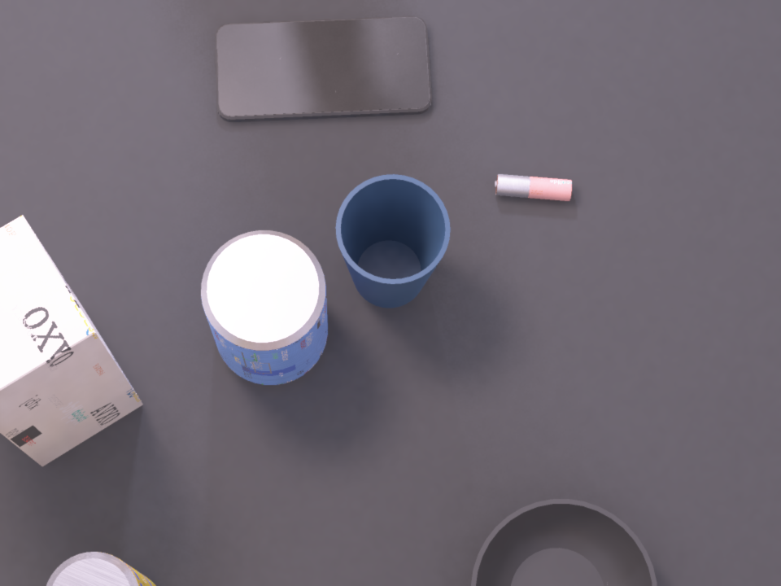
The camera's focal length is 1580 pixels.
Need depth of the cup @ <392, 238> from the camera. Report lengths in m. Roughly 1.049 m.
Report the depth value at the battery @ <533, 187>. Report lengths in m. Roughly 1.055 m.
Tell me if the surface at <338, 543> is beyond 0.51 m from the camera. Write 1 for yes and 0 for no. 1
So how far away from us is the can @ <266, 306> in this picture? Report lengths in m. Roughly 0.930 m.
